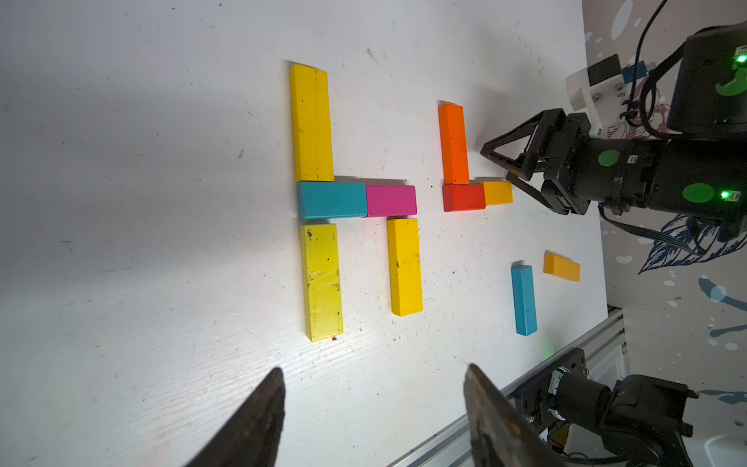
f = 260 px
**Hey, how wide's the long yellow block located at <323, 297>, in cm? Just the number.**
3.0

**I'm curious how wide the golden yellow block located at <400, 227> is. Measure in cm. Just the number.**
3.2

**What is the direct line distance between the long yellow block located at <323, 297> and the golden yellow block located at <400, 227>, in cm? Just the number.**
9.7

